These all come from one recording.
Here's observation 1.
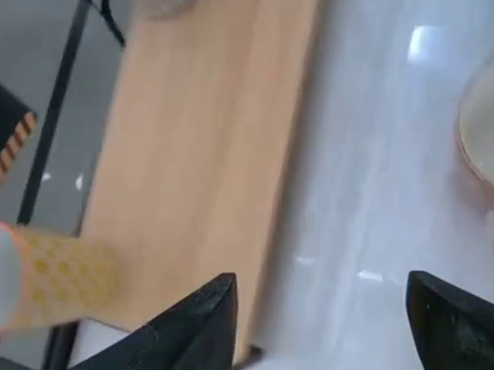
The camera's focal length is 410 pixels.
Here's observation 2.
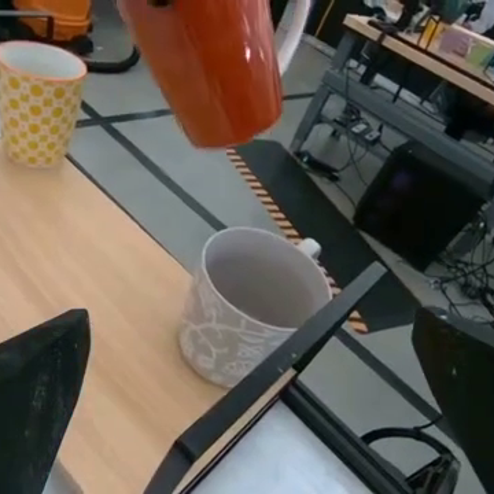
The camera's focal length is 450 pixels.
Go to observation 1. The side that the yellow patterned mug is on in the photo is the left.
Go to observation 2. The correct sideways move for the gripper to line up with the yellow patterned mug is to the left.
